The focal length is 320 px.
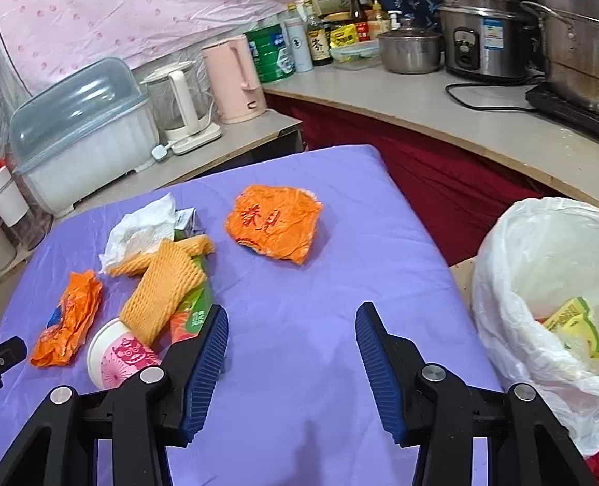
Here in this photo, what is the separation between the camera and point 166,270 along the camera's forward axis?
306 mm

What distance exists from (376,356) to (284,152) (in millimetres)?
745

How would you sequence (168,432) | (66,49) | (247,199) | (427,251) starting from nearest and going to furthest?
1. (168,432)
2. (427,251)
3. (247,199)
4. (66,49)

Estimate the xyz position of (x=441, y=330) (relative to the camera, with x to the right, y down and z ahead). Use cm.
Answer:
(12.8, 7.9, 26.1)

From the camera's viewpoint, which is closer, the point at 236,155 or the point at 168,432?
the point at 168,432

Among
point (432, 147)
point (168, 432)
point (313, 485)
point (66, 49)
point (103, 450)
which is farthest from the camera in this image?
point (66, 49)

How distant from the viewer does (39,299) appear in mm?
381

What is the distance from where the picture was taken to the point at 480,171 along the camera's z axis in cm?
46.3

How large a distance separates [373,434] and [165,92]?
824 mm

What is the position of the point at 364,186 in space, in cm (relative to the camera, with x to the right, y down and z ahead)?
(9.2, -8.0, 44.3)

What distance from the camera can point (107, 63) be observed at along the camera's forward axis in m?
0.617

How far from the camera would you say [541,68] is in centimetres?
65.4

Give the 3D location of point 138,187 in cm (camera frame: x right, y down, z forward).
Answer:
(-37.3, -12.7, 67.0)

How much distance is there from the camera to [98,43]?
647mm

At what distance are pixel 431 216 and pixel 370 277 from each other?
0.459 meters

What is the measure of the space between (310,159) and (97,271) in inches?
15.28

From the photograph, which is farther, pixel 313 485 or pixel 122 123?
pixel 122 123

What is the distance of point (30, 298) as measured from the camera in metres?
0.387

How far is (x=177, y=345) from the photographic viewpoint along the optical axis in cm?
9.0

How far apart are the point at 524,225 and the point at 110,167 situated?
2.734 ft

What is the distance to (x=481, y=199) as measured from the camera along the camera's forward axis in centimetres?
52.2

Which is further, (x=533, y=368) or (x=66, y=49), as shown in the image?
(x=66, y=49)

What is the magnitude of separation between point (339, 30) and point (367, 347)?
1.106 metres
